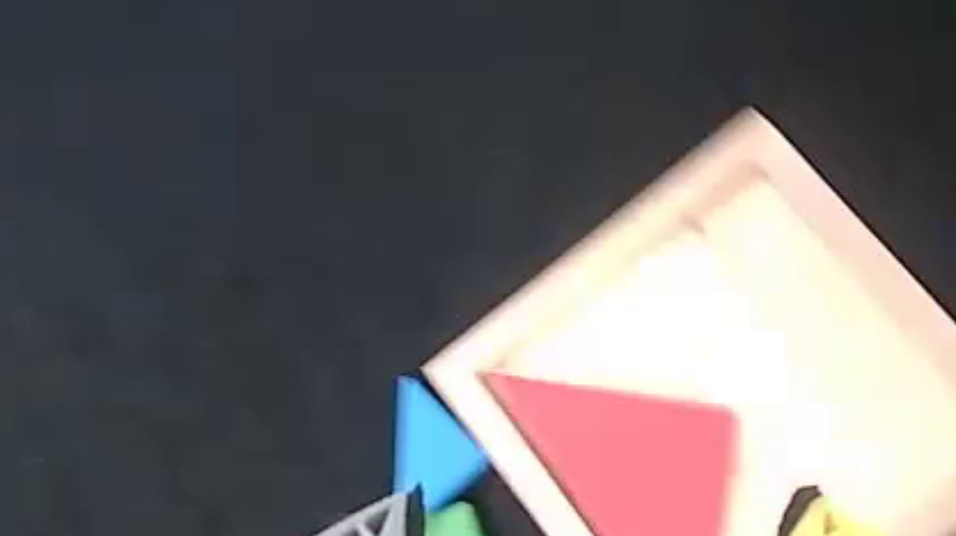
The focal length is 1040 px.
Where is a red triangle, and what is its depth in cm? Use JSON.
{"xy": [631, 470], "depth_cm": 29.0}
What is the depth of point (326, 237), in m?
0.332
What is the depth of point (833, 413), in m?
0.289
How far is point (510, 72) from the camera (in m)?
0.329
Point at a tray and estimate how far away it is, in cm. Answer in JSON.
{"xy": [952, 418], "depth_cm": 28.2}
